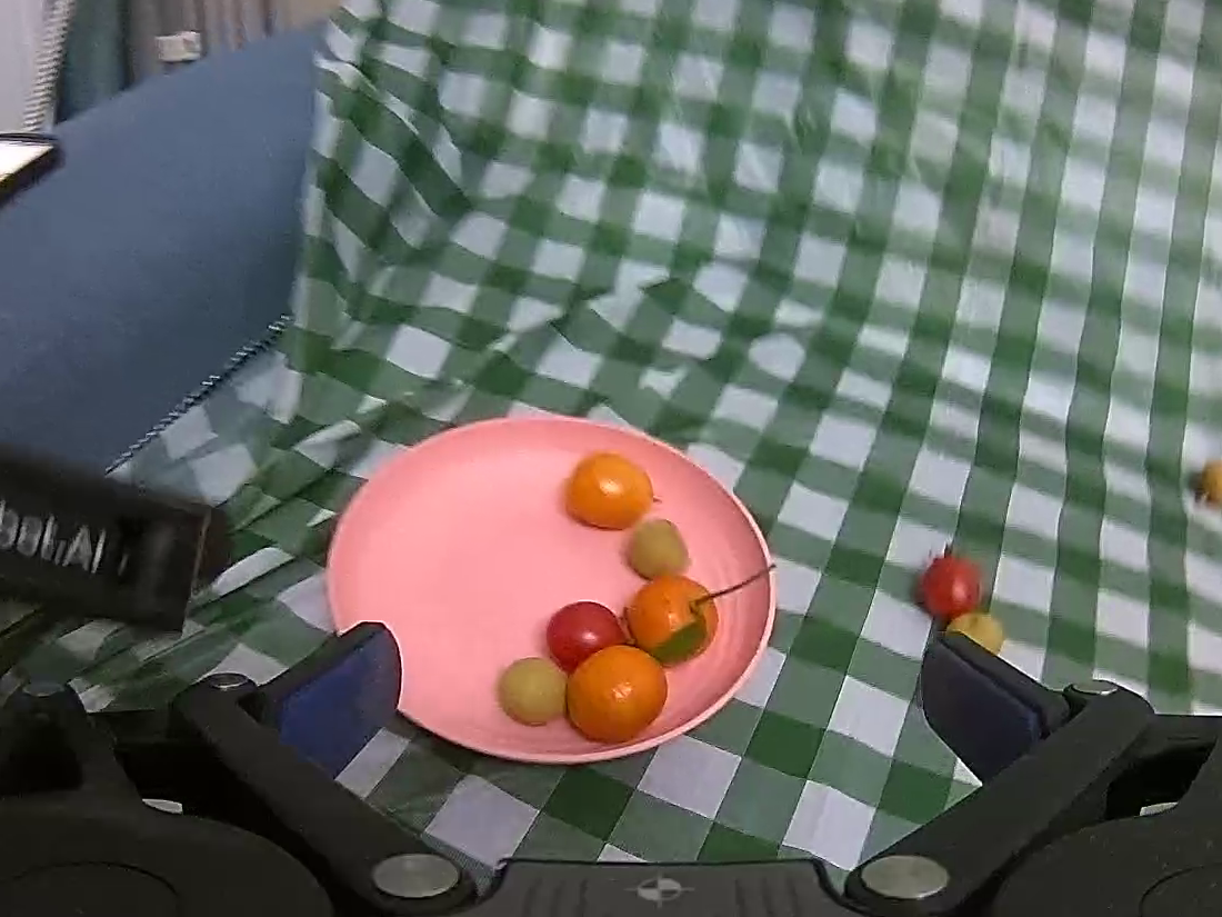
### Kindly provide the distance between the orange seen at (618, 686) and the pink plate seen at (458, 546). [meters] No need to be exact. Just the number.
0.13

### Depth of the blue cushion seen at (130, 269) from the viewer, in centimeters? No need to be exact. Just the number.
34

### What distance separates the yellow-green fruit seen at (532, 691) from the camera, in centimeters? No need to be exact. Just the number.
31

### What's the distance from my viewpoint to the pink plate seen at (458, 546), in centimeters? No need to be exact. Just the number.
39

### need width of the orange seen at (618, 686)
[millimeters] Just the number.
39

